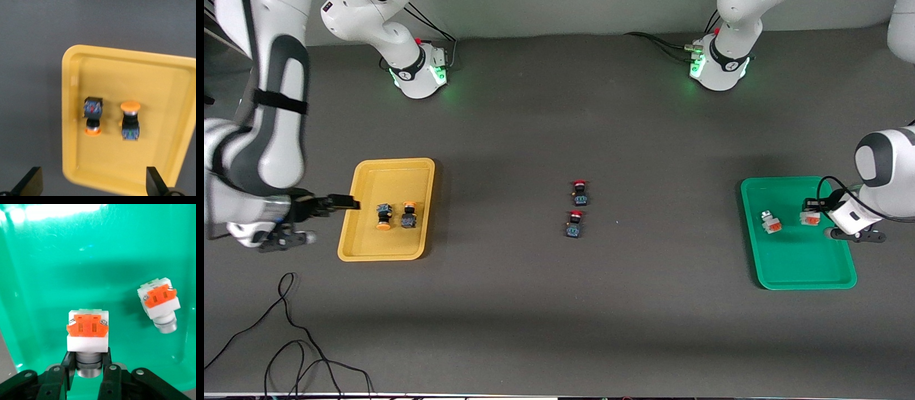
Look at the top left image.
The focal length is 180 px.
How wide should I open the fingers to get around the yellow tray near (160, 78), in inches? I'd estimate 10.5 in.
